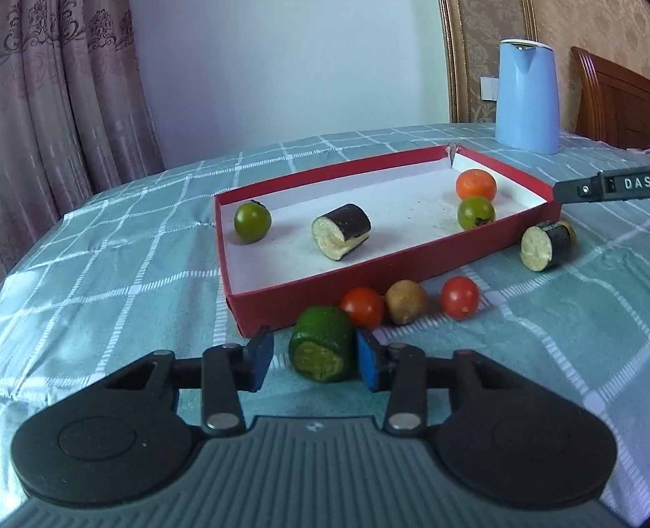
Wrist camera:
How far does the red box located at x=378, y=268 sit from the green chunk located at x=322, y=349?

7.0cm

Roughly how far is point x=467, y=90 from point x=316, y=381 in the actual scene?

114.7cm

The green chunk located at x=322, y=349 and the red box located at x=378, y=268: how much farther off is the second one?

5.1cm

how far is point x=219, y=233 from point x=88, y=293 in real life

15.7cm

depth of point x=219, y=233

24.4cm

What distance is point x=316, y=381 from the camera at?

14.4cm

Which is nearer to us in this shot, point x=320, y=262 or point x=264, y=11?

point x=320, y=262

For this image, determine the depth of point x=88, y=293.

24.0cm

